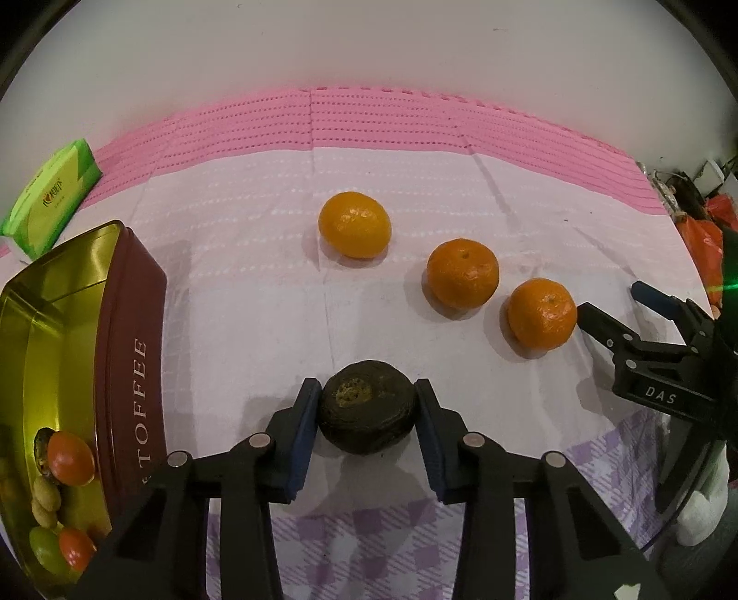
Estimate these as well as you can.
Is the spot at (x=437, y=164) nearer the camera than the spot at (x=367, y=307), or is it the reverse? The spot at (x=367, y=307).
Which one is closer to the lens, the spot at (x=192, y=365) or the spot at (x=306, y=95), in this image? The spot at (x=192, y=365).
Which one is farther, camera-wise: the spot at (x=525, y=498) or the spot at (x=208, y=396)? The spot at (x=208, y=396).
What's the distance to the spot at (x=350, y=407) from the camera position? 0.100 meters.
